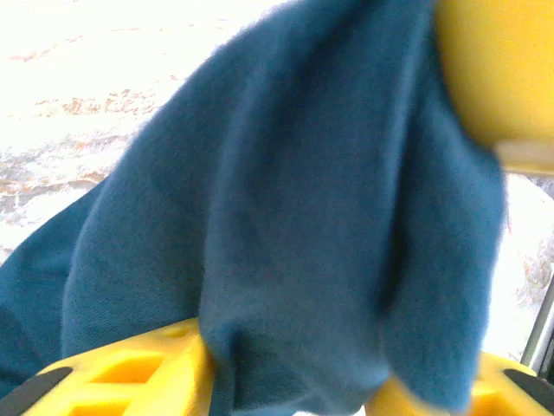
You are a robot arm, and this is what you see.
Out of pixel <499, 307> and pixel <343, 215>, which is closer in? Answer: Pixel <343, 215>.
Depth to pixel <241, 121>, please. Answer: 68 mm.
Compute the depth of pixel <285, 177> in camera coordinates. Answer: 68 mm.
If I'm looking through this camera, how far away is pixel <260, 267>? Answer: 74 mm.
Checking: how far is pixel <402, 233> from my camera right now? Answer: 59 mm.
